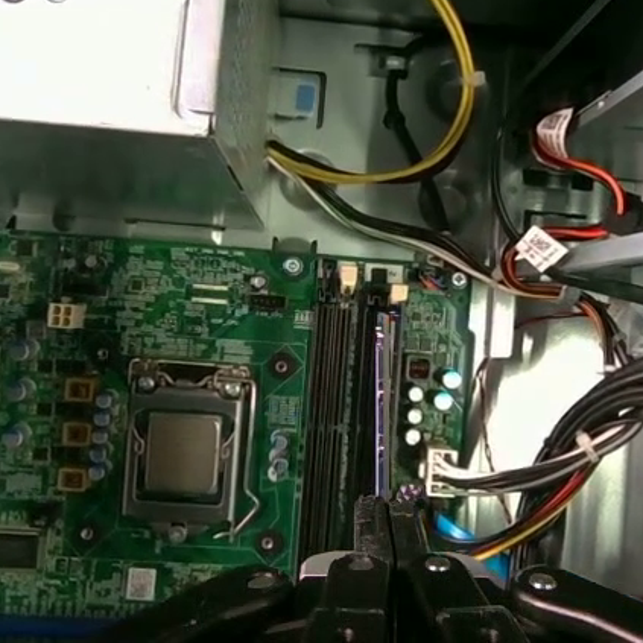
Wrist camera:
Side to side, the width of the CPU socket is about 5.0 centimetres.
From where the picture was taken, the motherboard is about 25.0 centimetres away.
